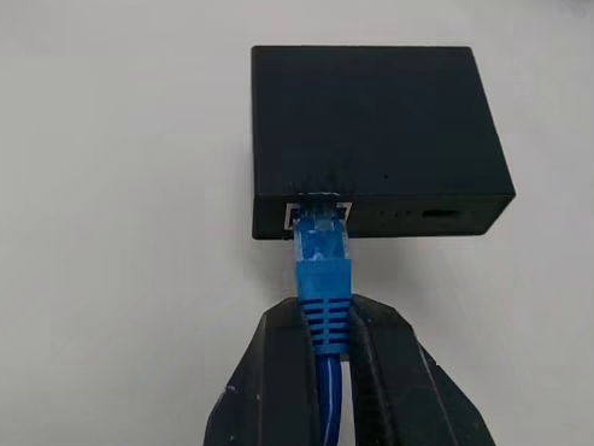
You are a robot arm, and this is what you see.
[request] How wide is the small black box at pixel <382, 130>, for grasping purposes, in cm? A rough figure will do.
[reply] approx. 5 centimeters
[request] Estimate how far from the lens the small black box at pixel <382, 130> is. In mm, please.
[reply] approx. 102 millimeters
